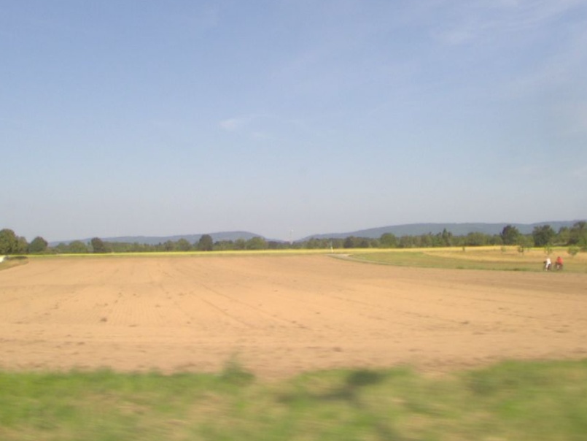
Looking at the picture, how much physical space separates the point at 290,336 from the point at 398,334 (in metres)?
2.82

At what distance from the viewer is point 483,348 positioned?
14301 mm

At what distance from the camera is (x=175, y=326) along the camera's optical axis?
67.7ft

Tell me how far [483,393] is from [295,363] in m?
6.12

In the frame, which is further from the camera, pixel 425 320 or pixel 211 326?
pixel 425 320

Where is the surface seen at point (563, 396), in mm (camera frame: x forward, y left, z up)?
(6460, -2387, -1506)

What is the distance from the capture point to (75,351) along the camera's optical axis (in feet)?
46.0

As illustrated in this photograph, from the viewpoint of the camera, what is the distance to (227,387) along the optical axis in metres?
7.45

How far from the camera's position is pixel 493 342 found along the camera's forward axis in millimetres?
15622

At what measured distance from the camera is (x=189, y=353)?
533 inches

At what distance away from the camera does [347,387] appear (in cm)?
721

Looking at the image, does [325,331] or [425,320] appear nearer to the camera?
[325,331]

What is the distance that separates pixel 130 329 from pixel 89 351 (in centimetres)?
566

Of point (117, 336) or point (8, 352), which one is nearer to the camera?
point (8, 352)

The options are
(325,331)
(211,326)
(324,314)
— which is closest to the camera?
(325,331)

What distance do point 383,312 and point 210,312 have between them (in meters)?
6.55

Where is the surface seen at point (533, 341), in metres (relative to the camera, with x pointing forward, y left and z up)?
(15.55, -5.10, -2.51)

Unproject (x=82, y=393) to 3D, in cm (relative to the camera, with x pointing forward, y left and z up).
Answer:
(701, 213, -168)

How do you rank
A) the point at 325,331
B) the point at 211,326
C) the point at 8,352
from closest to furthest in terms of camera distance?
the point at 8,352, the point at 325,331, the point at 211,326

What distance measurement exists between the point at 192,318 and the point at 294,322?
3978mm

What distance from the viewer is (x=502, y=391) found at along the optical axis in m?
6.45

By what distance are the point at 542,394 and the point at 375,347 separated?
8389mm

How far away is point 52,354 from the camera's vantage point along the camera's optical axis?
14059mm
